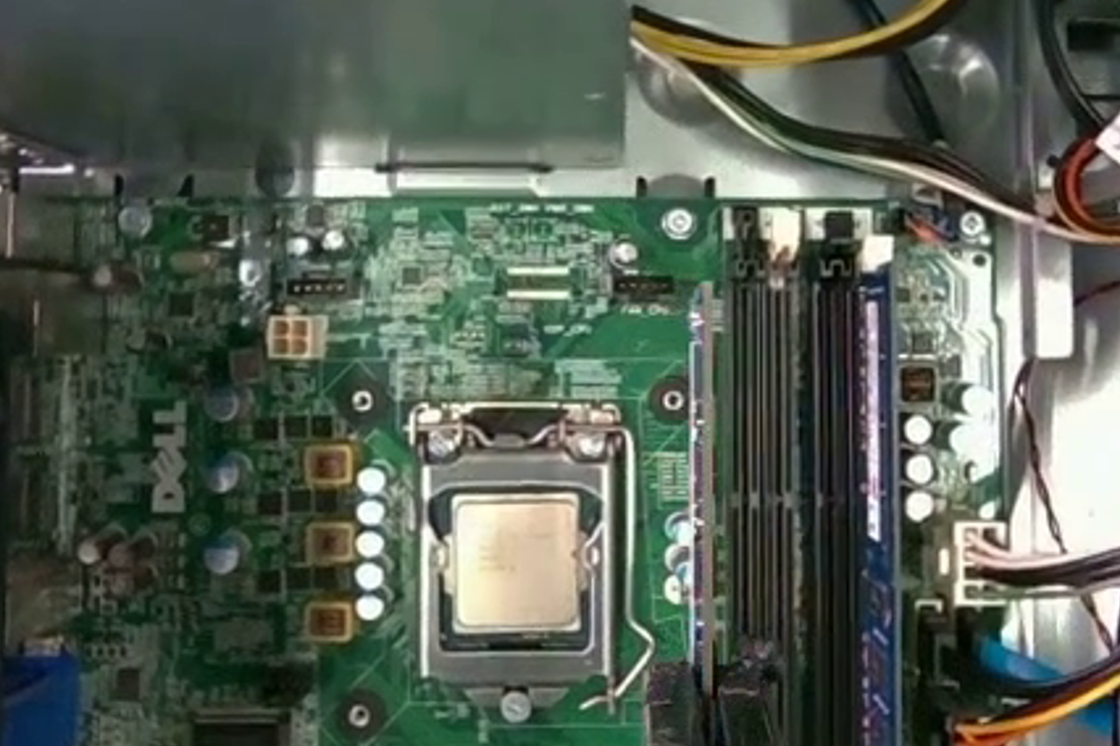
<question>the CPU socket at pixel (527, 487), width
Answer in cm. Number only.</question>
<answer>4.6</answer>
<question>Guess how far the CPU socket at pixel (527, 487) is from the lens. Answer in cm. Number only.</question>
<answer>24.8</answer>
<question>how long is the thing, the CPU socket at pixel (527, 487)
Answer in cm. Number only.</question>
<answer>6.7</answer>
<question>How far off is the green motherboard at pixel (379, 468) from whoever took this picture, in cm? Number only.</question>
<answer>24.5</answer>
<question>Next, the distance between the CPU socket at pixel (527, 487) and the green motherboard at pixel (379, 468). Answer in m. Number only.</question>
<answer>0.035</answer>
